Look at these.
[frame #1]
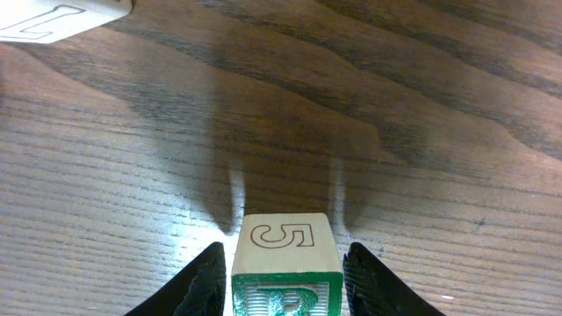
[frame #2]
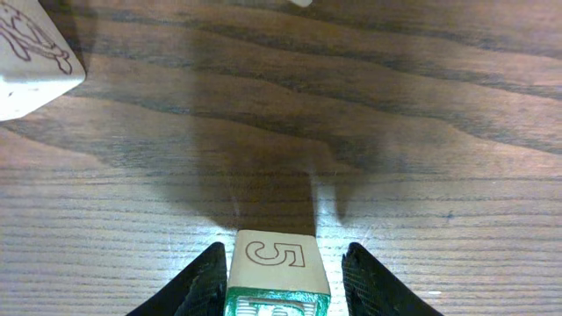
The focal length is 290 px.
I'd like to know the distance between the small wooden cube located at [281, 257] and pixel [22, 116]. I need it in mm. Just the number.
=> 97
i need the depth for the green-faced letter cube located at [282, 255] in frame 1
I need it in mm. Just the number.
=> 81
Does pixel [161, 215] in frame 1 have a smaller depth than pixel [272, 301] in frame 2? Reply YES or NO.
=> NO
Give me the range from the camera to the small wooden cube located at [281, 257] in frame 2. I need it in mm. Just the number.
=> 94
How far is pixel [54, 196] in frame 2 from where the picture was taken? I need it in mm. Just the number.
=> 101
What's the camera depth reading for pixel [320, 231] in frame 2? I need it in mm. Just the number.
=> 108
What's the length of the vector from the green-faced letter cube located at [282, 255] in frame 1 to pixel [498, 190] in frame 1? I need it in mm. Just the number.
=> 81
